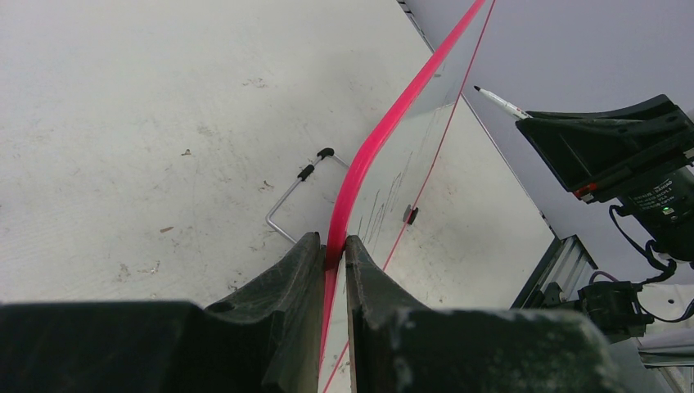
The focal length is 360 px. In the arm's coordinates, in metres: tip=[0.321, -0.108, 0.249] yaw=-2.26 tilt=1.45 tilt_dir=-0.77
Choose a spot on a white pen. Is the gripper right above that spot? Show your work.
White pen: pixel (511, 110)
Where the gripper would land: (195, 332)
Gap right in the picture: about 0.205 m
Gap up in the picture: about 0.196 m
Picture right, in the arm's axes = (cos(yaw), sin(yaw)) = (cos(-2.26), sin(-2.26)) = (-0.636, -0.772)
Picture up, in the arm's axes = (-sin(yaw), cos(yaw)) = (0.772, -0.636)
Move = gap right * picture right + gap up * picture up = 0.205 * (-0.636, -0.772) + 0.196 * (0.772, -0.636) = (0.021, -0.283) m
Target = tip + move = (0.321, -0.108) + (0.021, -0.283) = (0.342, -0.391) m
Distance to move = sqrt(0.021^2 + (-0.283)^2) = 0.284 m
Lined up (within 0.02 m)? 0.284 >= 0.02, so no
